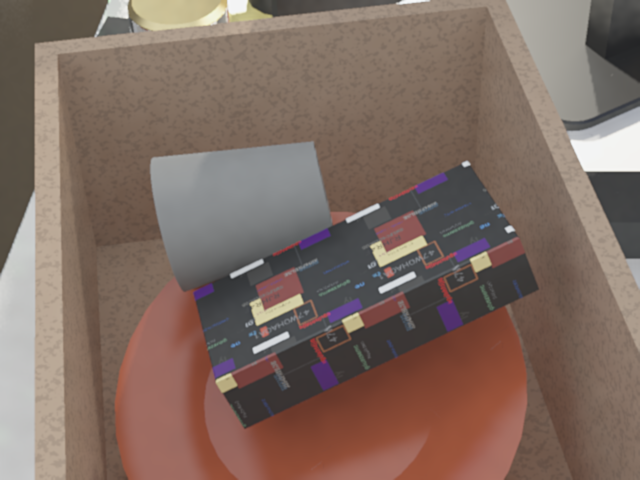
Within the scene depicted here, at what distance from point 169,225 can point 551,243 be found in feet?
0.719

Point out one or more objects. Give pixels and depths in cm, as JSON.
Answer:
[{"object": "box", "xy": [361, 294], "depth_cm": 68.4}]

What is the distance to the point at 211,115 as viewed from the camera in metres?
0.865

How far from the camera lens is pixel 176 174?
73.3 cm

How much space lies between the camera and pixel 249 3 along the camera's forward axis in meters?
1.088

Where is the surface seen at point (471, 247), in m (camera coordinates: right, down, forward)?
(0.078, 0.004, 0.678)

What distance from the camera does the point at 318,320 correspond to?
0.681m

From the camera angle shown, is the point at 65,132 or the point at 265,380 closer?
the point at 265,380

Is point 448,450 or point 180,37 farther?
point 180,37

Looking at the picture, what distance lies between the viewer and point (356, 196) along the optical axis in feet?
3.067

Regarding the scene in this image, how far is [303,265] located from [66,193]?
14.7cm

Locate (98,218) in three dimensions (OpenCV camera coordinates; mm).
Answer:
(-154, -15, 911)

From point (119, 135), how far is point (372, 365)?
27.1 centimetres

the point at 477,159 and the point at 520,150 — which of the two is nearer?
the point at 520,150

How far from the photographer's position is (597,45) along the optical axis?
1062 millimetres

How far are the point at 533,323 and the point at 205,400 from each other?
0.214m

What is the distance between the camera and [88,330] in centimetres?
78.6

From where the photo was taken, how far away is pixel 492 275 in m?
0.679
